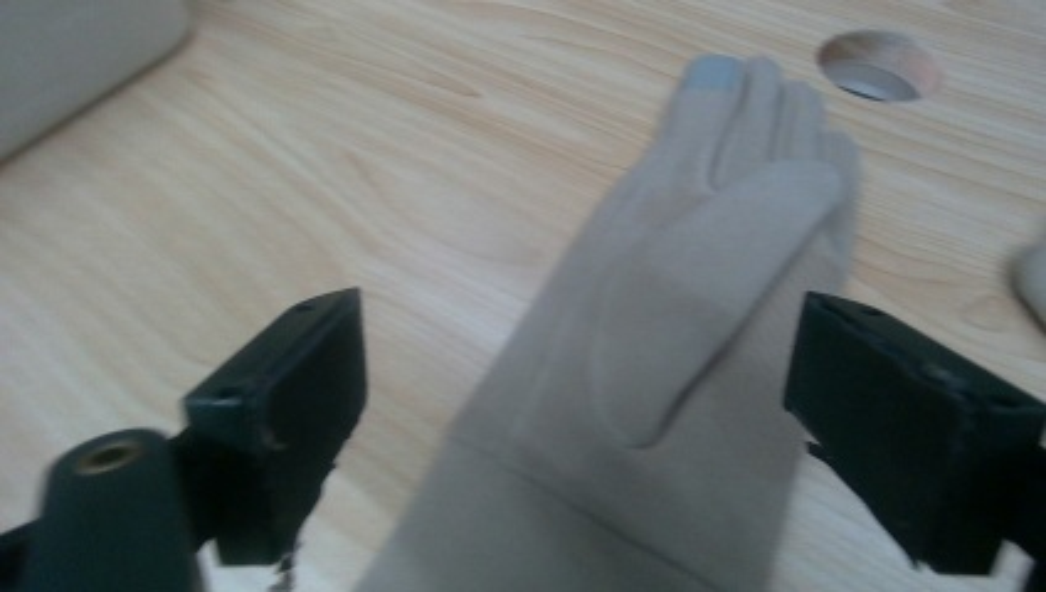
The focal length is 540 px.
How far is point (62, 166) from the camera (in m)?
0.235
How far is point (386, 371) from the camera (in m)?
0.170
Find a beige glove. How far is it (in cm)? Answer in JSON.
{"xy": [608, 484], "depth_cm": 13.9}
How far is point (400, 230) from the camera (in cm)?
20.0
